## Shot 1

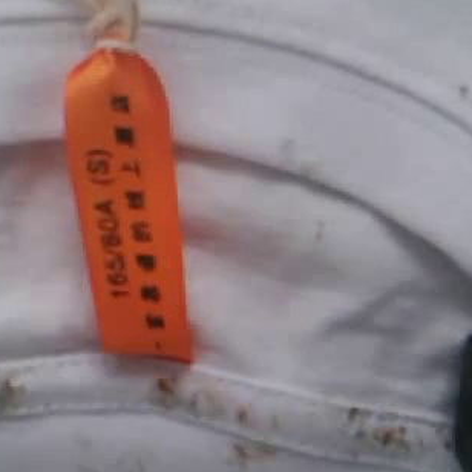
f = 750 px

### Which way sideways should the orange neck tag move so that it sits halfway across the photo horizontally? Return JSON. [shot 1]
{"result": "right"}

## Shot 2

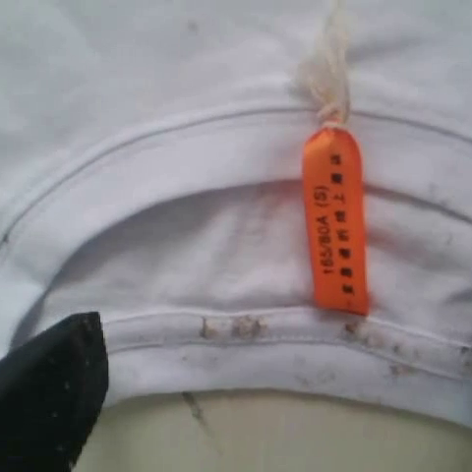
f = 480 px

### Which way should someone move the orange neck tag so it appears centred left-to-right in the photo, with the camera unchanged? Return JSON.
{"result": "left"}

